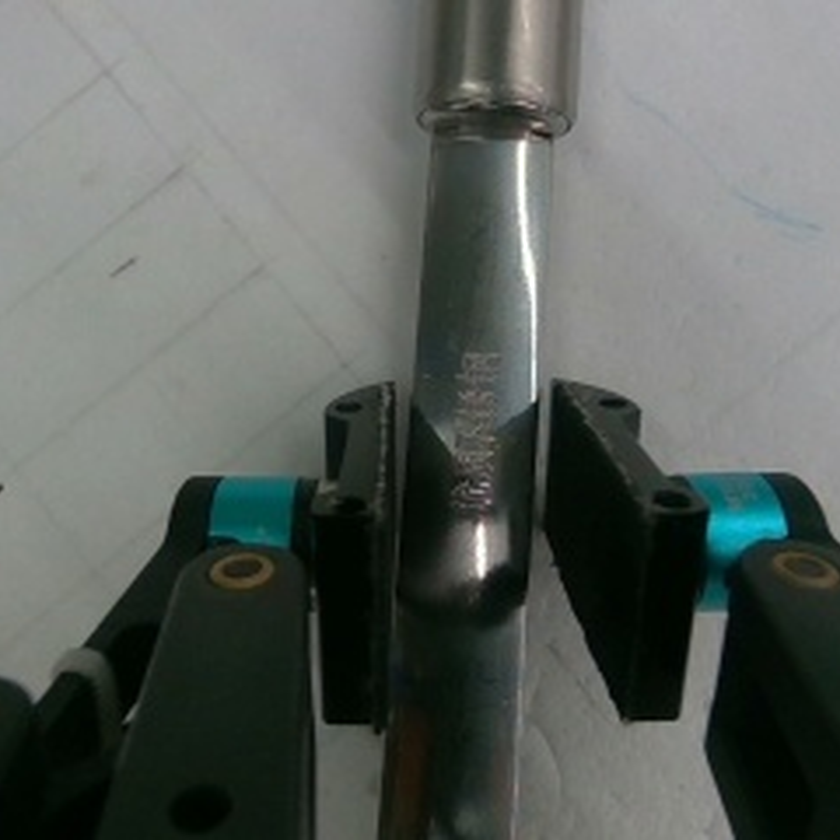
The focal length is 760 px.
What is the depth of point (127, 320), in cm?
11.2
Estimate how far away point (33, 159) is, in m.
0.114
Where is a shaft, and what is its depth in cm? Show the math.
Pixel: (502, 43)
Opposite edges: (411, 415), (536, 423)
Size in pixels = √((536 - 411)² + (423 - 415)²) = 125 px
Physical size ≈ 1.5 cm
Distance = focal length × physical size / size in pixels = 760 × 1.5 / 125 = 9.1 cm
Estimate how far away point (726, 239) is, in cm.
11.0
